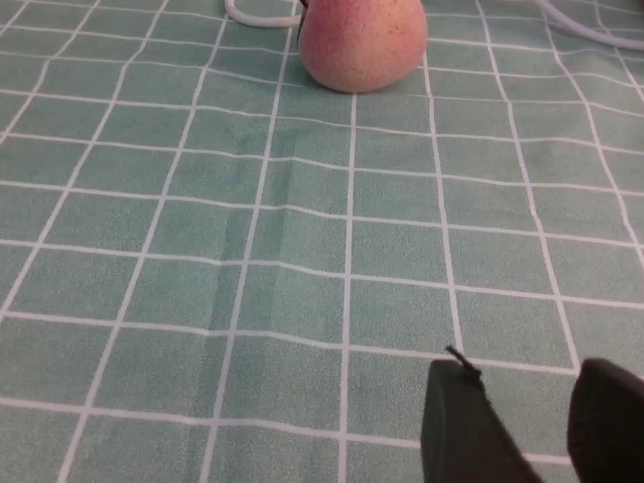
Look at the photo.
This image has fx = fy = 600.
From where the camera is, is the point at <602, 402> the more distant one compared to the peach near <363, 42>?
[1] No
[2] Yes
[1]
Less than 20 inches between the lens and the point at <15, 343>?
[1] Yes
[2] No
[1]
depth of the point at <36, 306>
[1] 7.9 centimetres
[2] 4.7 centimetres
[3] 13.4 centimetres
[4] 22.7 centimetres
[4]
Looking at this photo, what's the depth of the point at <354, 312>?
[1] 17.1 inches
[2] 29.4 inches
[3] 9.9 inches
[3]
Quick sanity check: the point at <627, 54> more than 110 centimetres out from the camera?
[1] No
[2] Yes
[1]
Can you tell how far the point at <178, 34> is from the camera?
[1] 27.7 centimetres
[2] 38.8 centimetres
[2]
